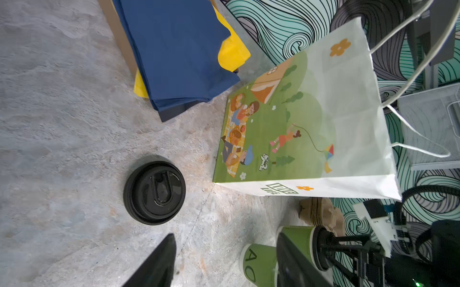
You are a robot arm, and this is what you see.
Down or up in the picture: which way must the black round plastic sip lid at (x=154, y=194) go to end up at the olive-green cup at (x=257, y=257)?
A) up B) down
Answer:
B
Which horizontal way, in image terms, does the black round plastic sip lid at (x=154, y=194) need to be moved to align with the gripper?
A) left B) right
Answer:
B
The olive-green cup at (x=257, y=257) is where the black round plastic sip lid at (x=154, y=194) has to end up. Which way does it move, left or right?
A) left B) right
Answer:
B
